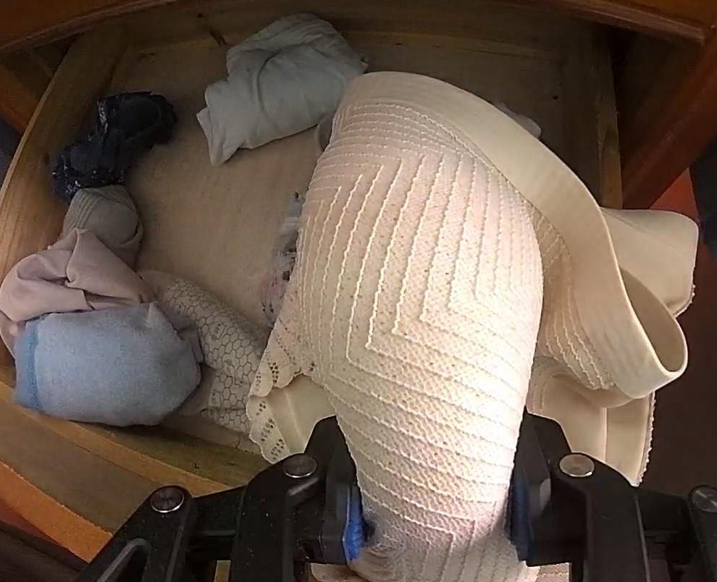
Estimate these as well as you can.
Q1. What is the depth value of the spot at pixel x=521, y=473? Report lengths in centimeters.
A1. 8.3 centimeters

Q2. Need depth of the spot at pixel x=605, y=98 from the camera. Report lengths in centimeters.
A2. 17.7 centimeters

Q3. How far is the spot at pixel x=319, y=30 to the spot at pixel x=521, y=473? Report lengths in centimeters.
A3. 27.6 centimeters

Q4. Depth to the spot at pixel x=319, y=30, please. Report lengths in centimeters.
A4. 25.6 centimeters

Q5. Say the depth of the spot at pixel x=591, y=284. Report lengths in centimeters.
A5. 10.3 centimeters

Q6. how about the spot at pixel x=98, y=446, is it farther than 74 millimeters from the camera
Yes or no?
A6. yes

